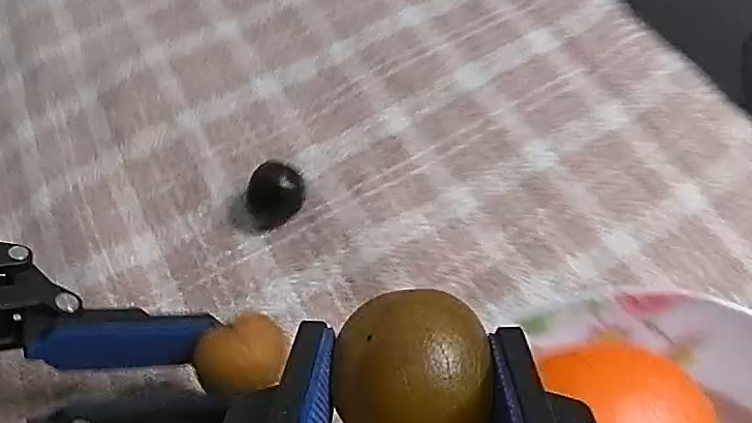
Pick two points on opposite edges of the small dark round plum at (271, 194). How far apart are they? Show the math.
Real size ≈ 2.5 cm
Endpoints: (249, 211), (300, 173)
Size in pixels = √((300 − 249)² + (211 − 173)²) = 64 px
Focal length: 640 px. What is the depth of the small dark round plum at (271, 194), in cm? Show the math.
Distance from the camera = focal length × real size ÷ size in pixels = 640 × 2.5 ÷ 64 = 25.0 cm
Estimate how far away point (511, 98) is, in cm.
26.7
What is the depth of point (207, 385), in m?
0.167
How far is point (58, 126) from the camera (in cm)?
27.9
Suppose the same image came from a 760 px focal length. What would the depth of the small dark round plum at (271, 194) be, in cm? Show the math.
Distance from the camera = focal length × real size ÷ size in pixels = 760 × 2.5 ÷ 64 = 29.7 cm
